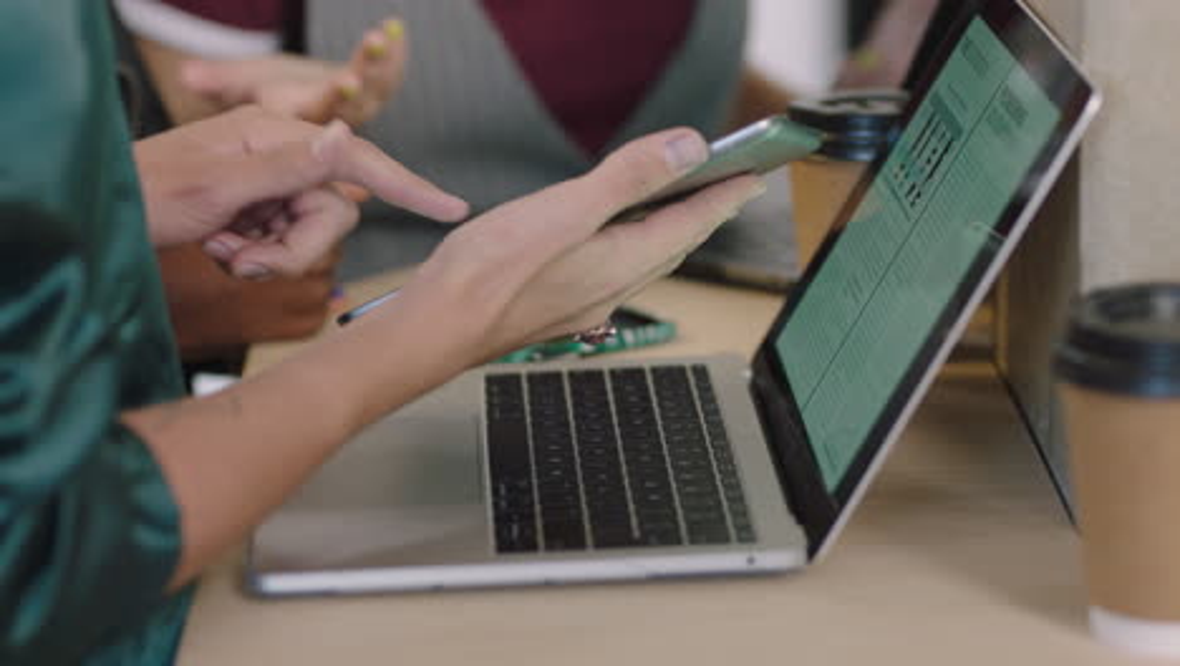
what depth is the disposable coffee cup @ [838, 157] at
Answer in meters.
1.428
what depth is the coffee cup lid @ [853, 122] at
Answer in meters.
1.416
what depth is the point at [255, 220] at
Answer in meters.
1.421
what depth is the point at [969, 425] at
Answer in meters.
1.376
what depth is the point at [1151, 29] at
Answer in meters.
1.160
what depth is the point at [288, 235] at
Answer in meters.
1.403
